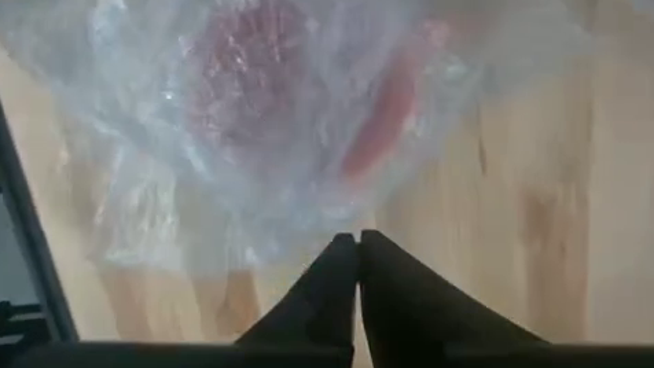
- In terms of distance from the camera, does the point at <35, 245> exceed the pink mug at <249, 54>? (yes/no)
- yes
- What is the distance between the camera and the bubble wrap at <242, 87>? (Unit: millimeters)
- 267 mm
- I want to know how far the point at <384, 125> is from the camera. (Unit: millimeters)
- 272 mm
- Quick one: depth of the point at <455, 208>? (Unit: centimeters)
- 28.6 cm
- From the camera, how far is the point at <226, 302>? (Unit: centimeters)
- 31.3 cm
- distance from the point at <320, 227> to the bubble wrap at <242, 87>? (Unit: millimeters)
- 102 mm
